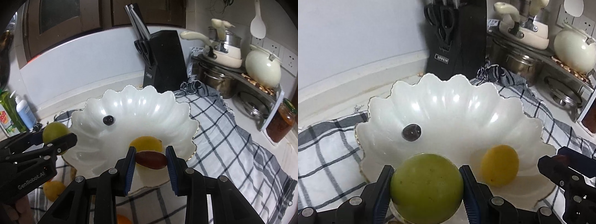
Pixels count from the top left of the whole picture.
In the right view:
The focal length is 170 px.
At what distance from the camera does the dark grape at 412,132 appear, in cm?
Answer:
26
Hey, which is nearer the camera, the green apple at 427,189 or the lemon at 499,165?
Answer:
green apple
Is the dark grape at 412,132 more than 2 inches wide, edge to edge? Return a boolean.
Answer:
False
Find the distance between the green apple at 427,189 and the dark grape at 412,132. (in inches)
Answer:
7
